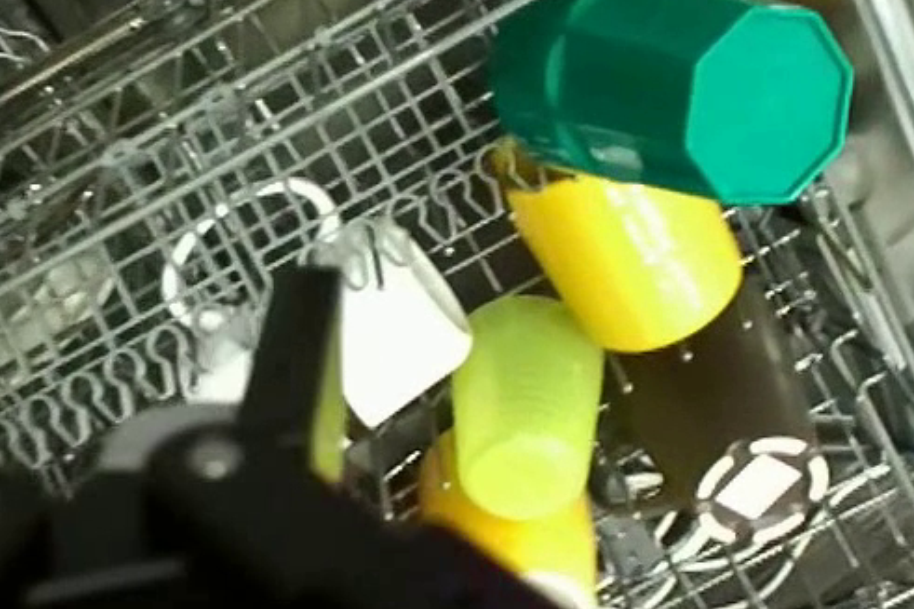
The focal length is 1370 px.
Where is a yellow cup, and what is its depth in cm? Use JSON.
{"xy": [639, 256], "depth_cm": 59.2}
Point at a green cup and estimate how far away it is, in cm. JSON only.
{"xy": [671, 79], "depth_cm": 43.6}
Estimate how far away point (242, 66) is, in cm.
56.0
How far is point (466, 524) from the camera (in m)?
0.635
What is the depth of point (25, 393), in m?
0.542
